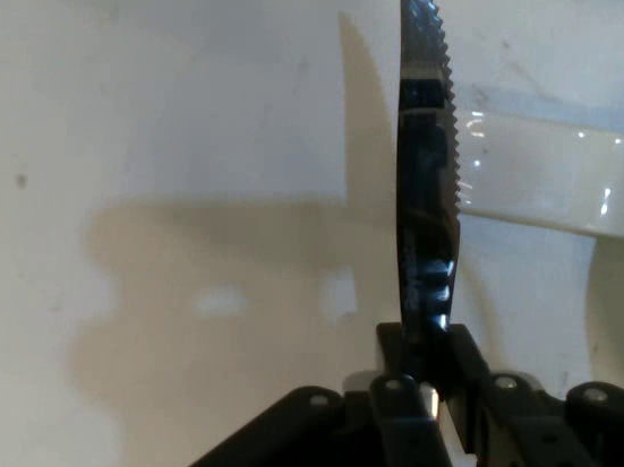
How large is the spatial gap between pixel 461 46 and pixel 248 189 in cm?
8.6

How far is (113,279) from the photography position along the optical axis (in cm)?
24.6

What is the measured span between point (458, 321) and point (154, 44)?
14.2 cm

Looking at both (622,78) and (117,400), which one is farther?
(117,400)

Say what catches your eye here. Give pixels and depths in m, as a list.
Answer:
- knife (427, 199): 0.167 m

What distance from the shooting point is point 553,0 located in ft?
0.75

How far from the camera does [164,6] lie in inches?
9.34

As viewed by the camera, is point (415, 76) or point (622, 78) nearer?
point (415, 76)

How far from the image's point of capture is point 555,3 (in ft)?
0.75

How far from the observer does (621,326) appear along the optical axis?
0.766 feet

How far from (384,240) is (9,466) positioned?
0.16 meters

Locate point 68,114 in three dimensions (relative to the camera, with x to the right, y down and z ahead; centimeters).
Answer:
(-8.6, -4.2, 24.2)

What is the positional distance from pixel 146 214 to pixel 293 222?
53mm

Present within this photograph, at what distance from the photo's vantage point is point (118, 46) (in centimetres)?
23.9

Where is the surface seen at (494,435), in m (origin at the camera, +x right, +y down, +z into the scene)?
(0.033, 0.037, 0.125)

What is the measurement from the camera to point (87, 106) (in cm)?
24.2

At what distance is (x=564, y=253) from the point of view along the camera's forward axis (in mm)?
233
